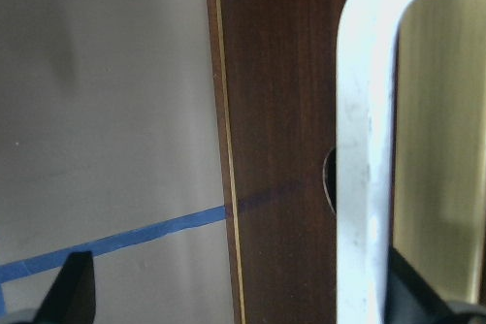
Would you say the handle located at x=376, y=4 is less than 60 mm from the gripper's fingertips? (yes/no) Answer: no
